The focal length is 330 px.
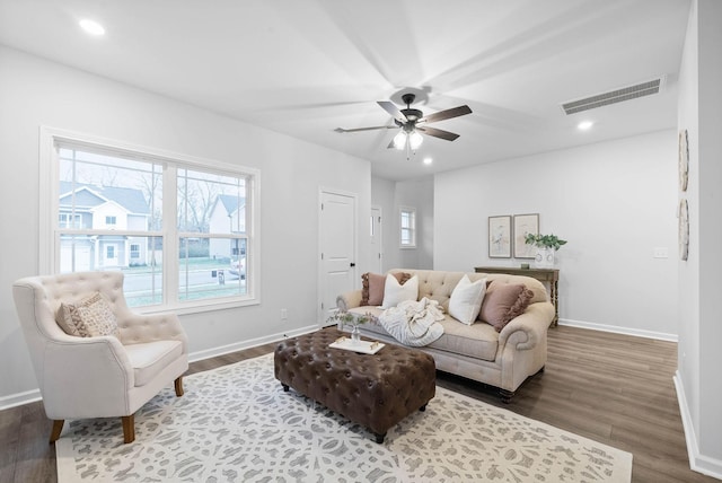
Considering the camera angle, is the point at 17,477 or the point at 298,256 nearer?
the point at 17,477

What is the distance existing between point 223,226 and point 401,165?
3.40 meters

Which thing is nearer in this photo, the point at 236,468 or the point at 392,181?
the point at 236,468

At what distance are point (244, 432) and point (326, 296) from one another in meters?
2.85

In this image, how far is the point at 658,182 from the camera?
436 centimetres

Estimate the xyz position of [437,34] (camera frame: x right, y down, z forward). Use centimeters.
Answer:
(55, -149, 235)

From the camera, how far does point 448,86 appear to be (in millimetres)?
3072

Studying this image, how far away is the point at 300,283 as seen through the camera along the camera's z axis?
4.61 metres

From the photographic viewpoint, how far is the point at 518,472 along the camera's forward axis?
1783 mm

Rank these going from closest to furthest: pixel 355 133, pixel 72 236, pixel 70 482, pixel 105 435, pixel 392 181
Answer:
pixel 70 482 → pixel 105 435 → pixel 72 236 → pixel 355 133 → pixel 392 181

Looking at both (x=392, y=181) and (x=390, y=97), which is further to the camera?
(x=392, y=181)

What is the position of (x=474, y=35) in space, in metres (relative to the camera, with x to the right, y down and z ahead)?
(0.82, -1.48, 2.35)

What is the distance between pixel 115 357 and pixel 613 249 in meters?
5.81

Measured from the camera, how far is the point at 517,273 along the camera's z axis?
5.12 meters

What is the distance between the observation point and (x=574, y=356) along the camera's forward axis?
3656 mm

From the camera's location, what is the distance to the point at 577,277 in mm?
4977

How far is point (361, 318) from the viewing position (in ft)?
8.63

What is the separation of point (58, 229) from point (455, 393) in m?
3.65

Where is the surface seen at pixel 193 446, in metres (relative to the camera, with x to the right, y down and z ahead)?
(-1.03, 1.26, 2.02)

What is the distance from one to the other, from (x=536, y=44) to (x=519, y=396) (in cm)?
276

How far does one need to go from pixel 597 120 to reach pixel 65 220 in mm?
5702

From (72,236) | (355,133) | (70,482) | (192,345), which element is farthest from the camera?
(355,133)

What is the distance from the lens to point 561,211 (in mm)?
5129
